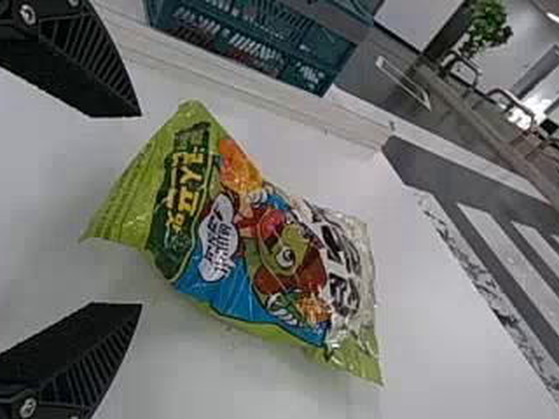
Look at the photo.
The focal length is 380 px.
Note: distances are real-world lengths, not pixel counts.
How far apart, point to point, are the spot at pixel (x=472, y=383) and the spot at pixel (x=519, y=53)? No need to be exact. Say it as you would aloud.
One thousand one hundred fifty-seven centimetres
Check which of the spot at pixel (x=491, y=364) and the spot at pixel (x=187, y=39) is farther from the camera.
The spot at pixel (x=187, y=39)
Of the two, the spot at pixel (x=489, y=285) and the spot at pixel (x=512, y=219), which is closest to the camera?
The spot at pixel (x=489, y=285)
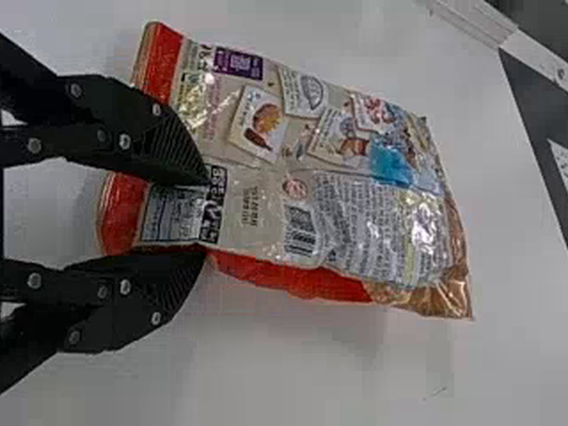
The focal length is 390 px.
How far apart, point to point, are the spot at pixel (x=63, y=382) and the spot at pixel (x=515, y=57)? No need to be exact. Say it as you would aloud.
Three hundred forty-two centimetres
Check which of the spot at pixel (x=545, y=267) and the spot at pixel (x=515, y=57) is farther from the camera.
The spot at pixel (x=515, y=57)
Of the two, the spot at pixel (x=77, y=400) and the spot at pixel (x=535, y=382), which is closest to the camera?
The spot at pixel (x=77, y=400)
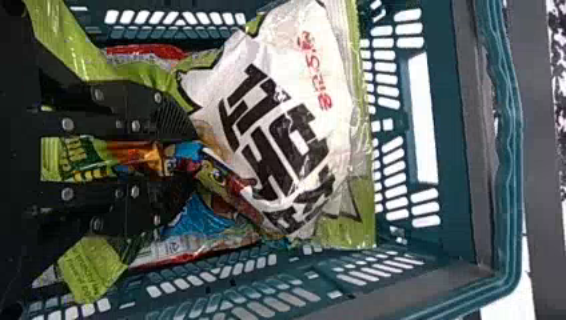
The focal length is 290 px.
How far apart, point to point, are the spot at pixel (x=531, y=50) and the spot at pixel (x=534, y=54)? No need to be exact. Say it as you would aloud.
Three centimetres
